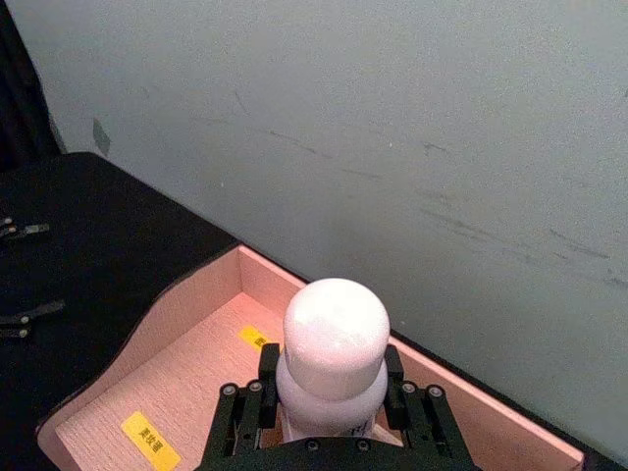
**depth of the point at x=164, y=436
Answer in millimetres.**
257 mm

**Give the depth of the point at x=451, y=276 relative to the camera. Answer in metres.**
0.358 m

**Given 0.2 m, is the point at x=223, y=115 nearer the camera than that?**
no

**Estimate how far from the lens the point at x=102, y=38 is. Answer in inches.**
21.4 in

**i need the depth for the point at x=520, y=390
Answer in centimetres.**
37.1 cm

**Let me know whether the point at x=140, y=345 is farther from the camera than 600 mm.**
no

